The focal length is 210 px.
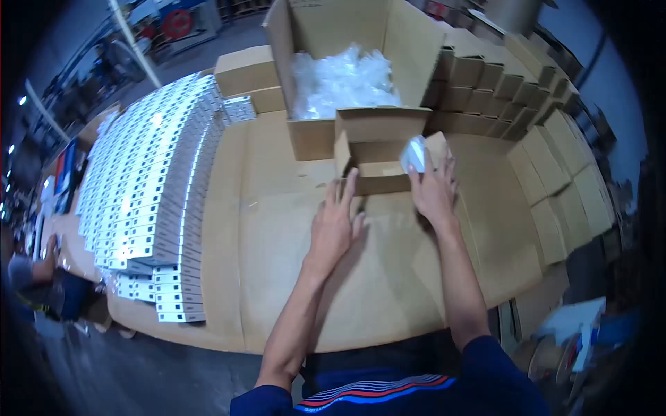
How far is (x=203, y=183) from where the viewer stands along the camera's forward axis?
51.3 cm

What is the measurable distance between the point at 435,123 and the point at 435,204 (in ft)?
1.024

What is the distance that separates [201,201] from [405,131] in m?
0.548

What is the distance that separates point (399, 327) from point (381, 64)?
69.2cm

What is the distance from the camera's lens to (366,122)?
1.379ft

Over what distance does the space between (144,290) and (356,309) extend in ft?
1.643

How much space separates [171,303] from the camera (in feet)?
1.094

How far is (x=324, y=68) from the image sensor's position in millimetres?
493

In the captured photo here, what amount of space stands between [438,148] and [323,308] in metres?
0.429

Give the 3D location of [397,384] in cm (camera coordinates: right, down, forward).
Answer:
(12.4, 31.2, 26.8)

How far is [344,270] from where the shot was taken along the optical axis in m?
0.451

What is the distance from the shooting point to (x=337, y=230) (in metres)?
0.363

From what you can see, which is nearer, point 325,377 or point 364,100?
point 325,377

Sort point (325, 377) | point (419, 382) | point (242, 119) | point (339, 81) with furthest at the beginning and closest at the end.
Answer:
point (242, 119) > point (339, 81) > point (325, 377) > point (419, 382)

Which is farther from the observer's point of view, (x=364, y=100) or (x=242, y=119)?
(x=242, y=119)

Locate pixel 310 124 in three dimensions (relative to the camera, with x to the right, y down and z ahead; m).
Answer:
(-0.038, -0.186, 0.449)

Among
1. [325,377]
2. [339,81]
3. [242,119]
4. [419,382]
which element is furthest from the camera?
[242,119]

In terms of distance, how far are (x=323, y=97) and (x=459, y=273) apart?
47.7 cm

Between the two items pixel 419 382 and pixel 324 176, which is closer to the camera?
pixel 419 382

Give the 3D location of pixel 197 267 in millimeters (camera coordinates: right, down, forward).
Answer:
(-322, 145, 442)

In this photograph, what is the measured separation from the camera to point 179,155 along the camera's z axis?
0.403 meters

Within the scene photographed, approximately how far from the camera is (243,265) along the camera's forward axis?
45.7cm

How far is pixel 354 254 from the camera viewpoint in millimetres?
465
